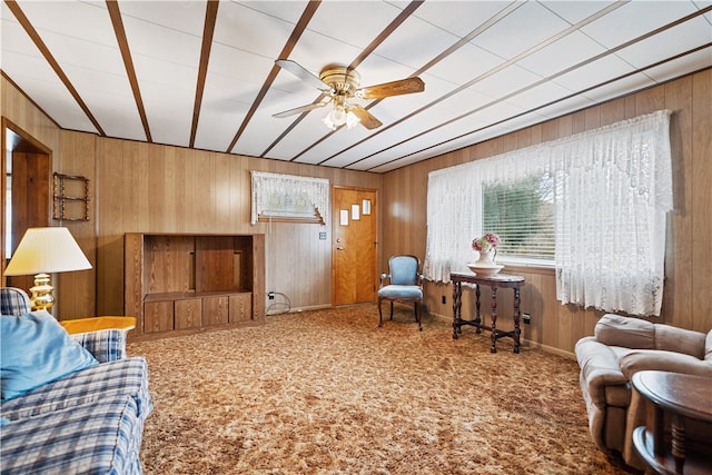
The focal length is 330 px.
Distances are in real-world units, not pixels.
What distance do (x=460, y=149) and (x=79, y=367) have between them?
14.0ft

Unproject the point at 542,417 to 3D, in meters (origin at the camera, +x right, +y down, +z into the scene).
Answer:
(1.19, 1.15, 2.09)

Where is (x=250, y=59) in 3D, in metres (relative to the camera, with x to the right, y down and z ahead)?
(-0.70, -1.18, 2.17)

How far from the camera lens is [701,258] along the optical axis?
7.70ft

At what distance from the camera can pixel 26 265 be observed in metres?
2.02

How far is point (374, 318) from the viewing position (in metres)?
4.66

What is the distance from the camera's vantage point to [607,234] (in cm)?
280

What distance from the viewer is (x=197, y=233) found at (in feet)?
13.6

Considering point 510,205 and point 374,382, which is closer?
point 374,382

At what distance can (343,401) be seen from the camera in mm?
2303

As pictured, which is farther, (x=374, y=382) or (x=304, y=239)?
(x=304, y=239)

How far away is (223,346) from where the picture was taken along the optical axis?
136 inches

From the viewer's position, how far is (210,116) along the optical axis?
3227 millimetres

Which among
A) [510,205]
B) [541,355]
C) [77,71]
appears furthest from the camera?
[510,205]

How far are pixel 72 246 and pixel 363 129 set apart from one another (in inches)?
107

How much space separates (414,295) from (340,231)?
6.30ft

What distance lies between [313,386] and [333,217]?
3.26 m

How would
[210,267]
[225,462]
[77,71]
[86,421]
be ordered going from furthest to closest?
[210,267], [77,71], [225,462], [86,421]

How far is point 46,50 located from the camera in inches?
81.0

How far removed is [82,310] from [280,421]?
3219mm

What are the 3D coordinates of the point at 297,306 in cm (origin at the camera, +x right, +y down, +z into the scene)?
(-92, 108, 515)

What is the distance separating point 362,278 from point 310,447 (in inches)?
156
